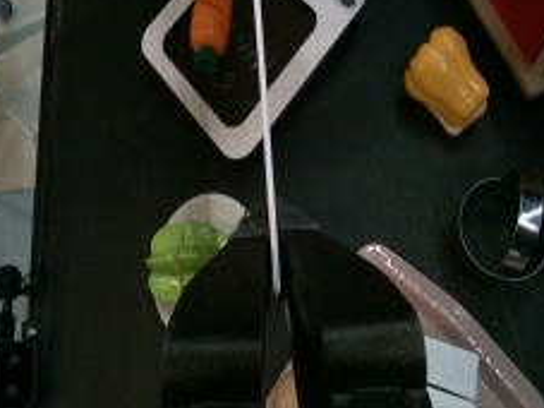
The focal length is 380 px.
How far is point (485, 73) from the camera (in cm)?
30.5
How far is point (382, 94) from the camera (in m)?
0.32
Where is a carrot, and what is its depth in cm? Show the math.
Location: (212, 15)
Edges: (194, 17), (232, 22)
Size in pixels = √((232 - 194)² + (22 - 17)²) = 38 px
True size ≈ 3.1 cm
Distance = focal length · true size / size in pixels = 380 · 3.1 / 38 = 31.0 cm
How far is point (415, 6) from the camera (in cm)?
33.5
